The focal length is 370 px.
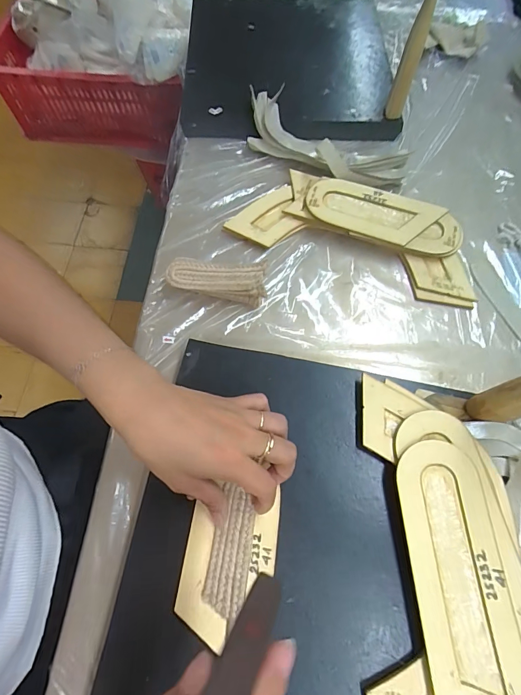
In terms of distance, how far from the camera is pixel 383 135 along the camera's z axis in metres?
0.50

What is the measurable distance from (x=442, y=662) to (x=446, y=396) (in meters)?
0.20

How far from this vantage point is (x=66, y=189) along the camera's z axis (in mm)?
1460

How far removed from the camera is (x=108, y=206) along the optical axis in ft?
4.48

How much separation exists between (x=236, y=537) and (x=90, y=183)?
58.66 inches

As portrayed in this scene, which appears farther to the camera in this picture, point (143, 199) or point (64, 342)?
point (143, 199)

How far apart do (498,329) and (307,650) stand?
35.4 cm

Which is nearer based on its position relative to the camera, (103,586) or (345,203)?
(103,586)

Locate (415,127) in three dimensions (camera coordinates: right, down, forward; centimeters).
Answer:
(21.4, -30.4, 51.1)

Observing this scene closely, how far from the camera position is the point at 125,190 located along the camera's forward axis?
1372 mm

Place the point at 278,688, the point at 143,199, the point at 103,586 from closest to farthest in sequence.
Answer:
the point at 278,688
the point at 103,586
the point at 143,199

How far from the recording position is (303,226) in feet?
1.46

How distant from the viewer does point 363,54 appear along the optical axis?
1.776 ft

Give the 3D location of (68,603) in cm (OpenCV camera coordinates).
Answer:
(-15.6, 20.8, 30.0)

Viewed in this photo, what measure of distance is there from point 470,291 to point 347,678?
0.38 m

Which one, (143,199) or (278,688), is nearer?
(278,688)

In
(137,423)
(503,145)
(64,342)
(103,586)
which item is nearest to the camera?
(137,423)

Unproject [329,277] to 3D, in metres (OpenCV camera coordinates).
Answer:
(0.079, -0.081, 0.422)

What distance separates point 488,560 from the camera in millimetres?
281

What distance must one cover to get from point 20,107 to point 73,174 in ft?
1.66

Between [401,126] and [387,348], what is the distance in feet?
1.07

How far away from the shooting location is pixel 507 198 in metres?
0.47

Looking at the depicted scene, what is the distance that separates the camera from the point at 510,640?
263mm
